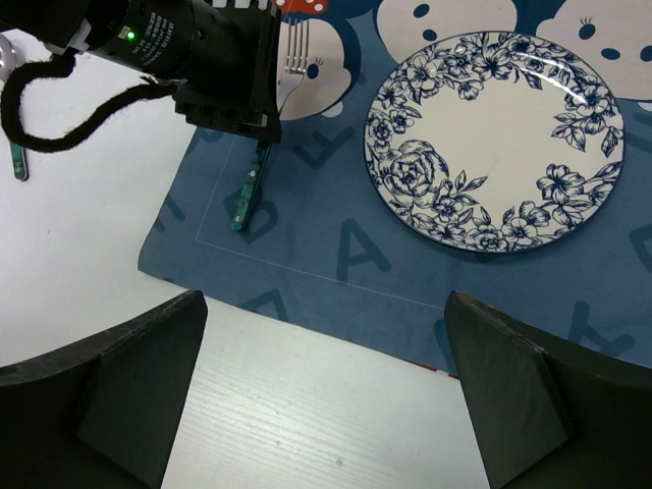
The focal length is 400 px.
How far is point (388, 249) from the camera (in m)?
0.358
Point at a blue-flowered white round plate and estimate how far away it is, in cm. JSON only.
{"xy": [494, 129], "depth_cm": 36.3}
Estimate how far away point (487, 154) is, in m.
0.358
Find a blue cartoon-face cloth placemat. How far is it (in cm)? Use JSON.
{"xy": [324, 262], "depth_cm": 36.6}
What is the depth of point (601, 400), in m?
0.064
